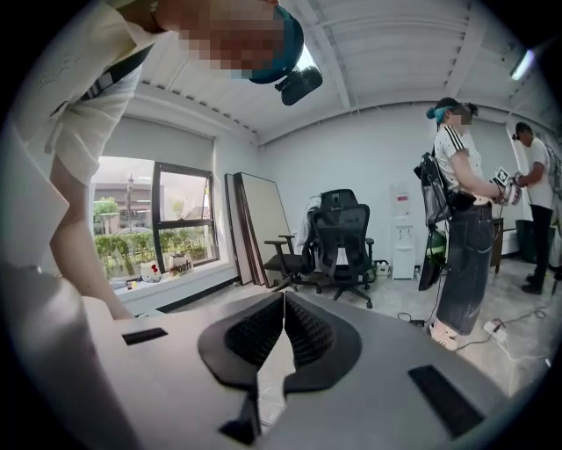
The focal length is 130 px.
Taking 2 m as the threshold, is the black office chair @ (343,233) beyond it from the camera? Write 1 for yes and 0 for no.
0

For point (240,295) and point (363,261), which is farther from the camera? Tell me briefly.
For point (240,295) versus point (363,261), the deeper object is point (240,295).

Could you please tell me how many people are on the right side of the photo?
There are two people on the right side.

Please give distance of point (262,117) from the black office chair @ (343,233). Measure in metres. Use a full sentence.
The distance from point (262,117) to the black office chair @ (343,233) is 2.79 m.

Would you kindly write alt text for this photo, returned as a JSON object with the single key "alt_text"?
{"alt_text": "Fisheye view past black gripper jaws into a bright white room with people, office seating and a window."}

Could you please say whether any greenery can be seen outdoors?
Yes, through the window.

